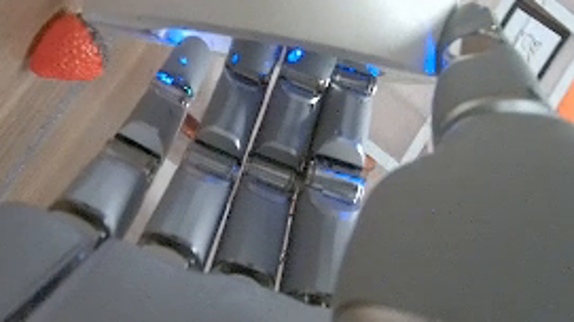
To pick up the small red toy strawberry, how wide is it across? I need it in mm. 46 millimetres
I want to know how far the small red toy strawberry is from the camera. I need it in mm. 305 millimetres
